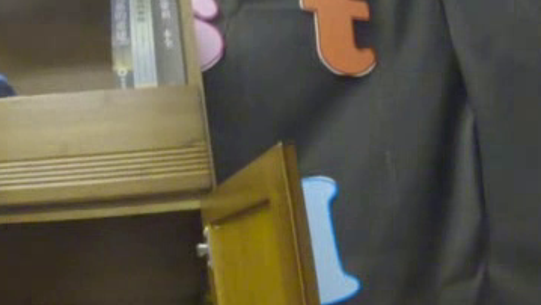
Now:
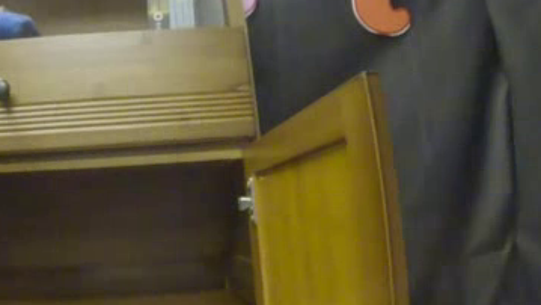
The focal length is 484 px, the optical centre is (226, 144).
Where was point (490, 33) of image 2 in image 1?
[455, 67]
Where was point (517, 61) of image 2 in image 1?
[482, 93]
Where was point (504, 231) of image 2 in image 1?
[475, 261]
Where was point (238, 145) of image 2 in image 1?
[196, 197]
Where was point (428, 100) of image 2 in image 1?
[394, 136]
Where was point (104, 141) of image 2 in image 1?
[71, 195]
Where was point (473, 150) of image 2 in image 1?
[441, 182]
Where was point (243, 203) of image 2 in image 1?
[201, 249]
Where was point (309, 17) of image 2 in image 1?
[275, 61]
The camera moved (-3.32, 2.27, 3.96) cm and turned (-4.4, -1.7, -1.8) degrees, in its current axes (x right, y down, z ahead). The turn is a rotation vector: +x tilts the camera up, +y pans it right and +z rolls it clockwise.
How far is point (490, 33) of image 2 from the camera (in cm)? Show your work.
In image 1: (455, 67)
Lens distortion: too large to triangulate
Estimated depth: about 111.8 cm
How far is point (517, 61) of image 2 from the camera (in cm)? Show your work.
In image 1: (482, 93)
Lens distortion: too large to triangulate
Estimated depth: about 105.0 cm
